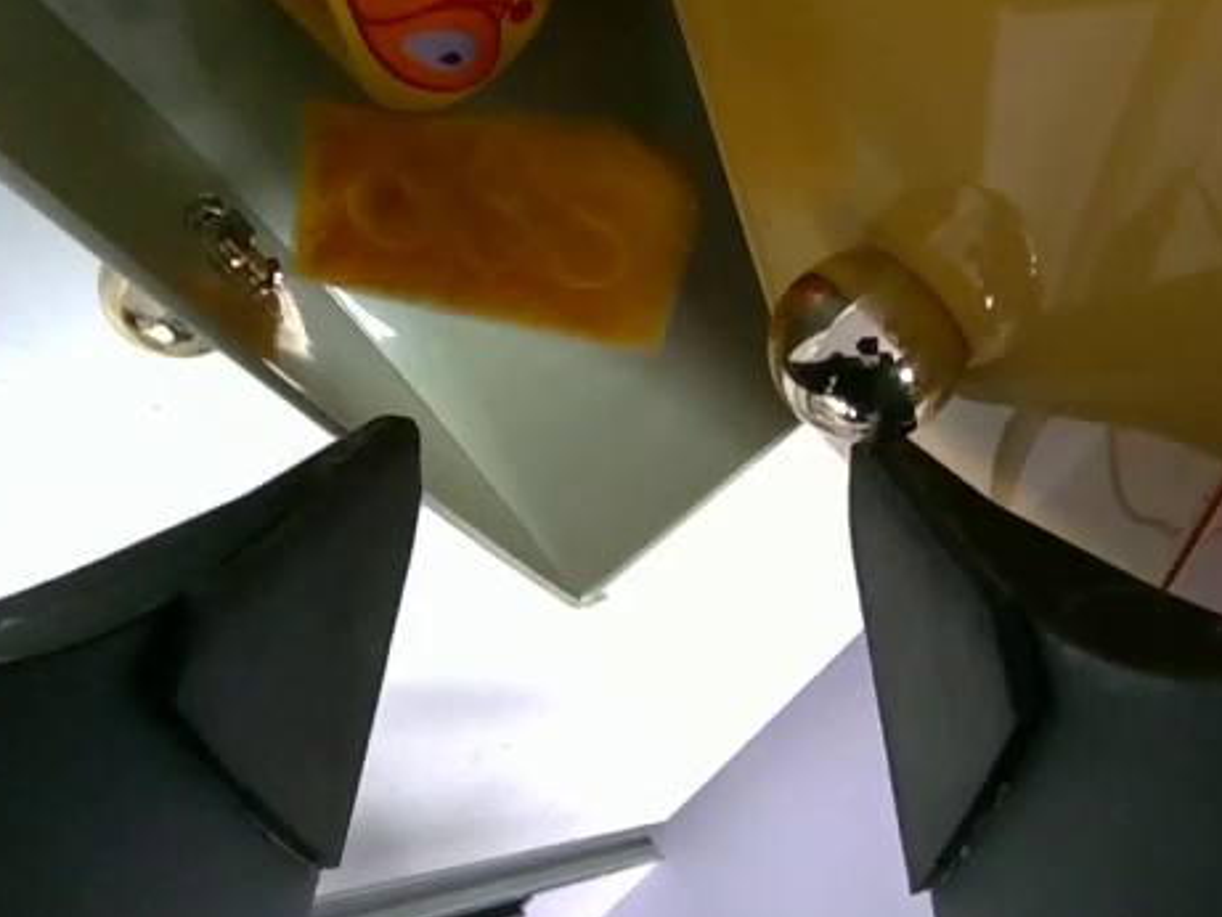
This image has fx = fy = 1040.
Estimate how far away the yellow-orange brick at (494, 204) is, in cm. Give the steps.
True size ≈ 3.3 cm
Endpoints: (472, 315), (512, 115)
Apparent size = √((512 − 472)² + (315 − 115)²) = 204 px
Distance from the camera = focal length × true size / apparent size = 1040 × 3.3 / 204 = 16.8 cm
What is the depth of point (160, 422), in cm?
25.0
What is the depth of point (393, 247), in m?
0.167
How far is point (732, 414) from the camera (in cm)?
23.1
